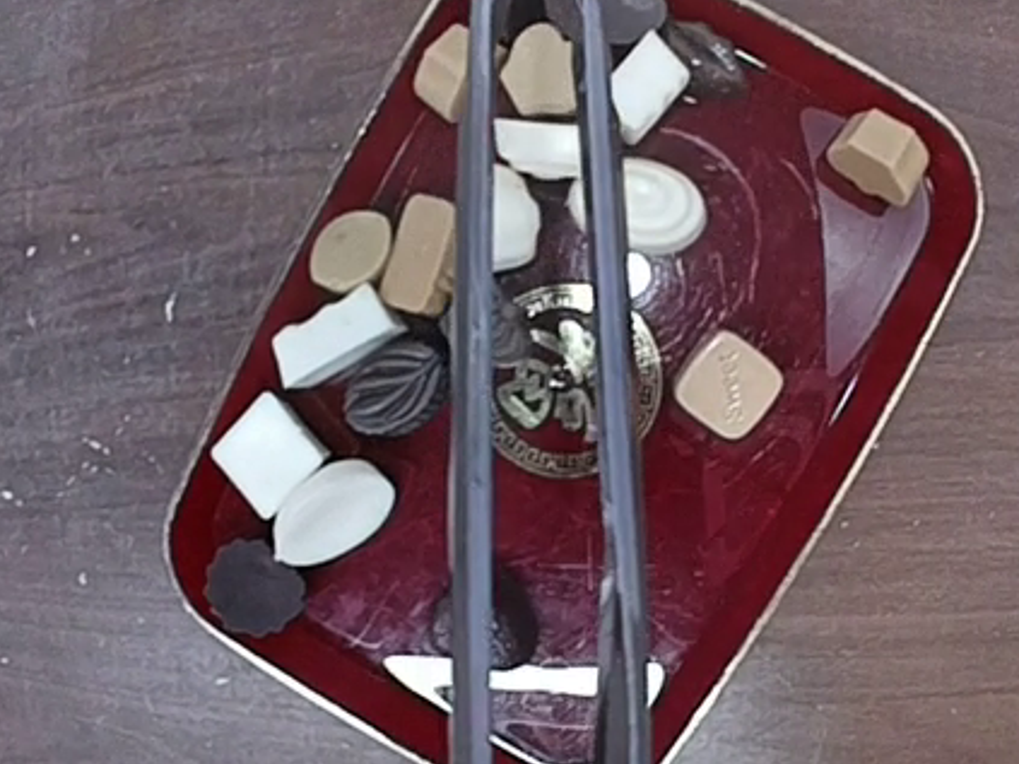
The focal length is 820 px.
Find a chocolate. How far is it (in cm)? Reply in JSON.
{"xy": [401, 386], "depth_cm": 22.4}
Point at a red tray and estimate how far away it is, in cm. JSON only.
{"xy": [834, 278], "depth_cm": 22.6}
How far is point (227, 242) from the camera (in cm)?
24.6
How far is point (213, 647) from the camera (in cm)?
25.7
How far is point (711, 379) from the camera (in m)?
0.221
